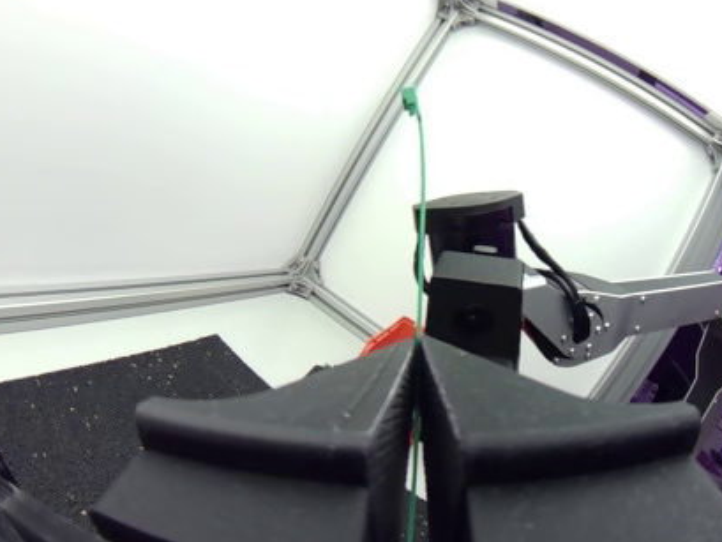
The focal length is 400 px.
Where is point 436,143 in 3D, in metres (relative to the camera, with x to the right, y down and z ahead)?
(0.160, -0.274, 0.821)

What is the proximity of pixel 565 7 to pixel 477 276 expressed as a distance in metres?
0.703

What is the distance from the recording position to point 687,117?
1.869 feet

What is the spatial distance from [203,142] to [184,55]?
140 mm

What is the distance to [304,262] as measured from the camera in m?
0.915

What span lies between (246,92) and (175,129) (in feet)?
0.406

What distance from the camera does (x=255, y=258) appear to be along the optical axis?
2.651ft

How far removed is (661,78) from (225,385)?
2.999 ft

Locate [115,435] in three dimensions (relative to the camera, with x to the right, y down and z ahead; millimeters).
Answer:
(-251, 167, 325)

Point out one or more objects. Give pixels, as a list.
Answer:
- tie [422, 177]

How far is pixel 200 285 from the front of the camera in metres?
0.646

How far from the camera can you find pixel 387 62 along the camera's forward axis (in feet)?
2.506

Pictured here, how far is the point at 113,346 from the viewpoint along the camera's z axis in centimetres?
44.7

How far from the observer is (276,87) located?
57.2cm

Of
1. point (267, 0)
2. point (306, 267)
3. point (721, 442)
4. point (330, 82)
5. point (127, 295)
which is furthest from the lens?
point (721, 442)

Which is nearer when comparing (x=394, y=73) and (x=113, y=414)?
(x=113, y=414)

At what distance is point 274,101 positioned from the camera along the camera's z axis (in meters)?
0.590

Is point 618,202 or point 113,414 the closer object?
point 113,414
